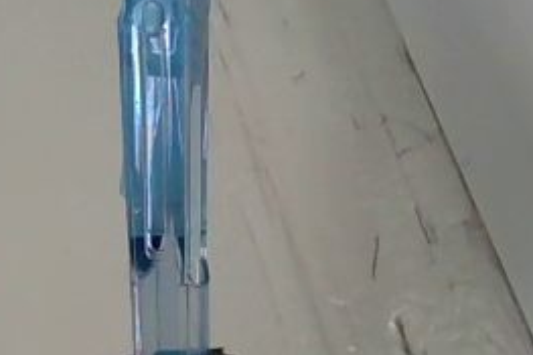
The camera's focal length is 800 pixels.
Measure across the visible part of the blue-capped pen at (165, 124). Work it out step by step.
Actual span ≈ 1.4 cm
Endpoints: (122, 122), (207, 126)
Span in pixels = sqrt((207 - 122)^2 + (126 - 122)^2) = 85 px
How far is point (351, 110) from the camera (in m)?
0.344
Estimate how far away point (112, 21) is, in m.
0.448
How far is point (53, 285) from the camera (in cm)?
51.3
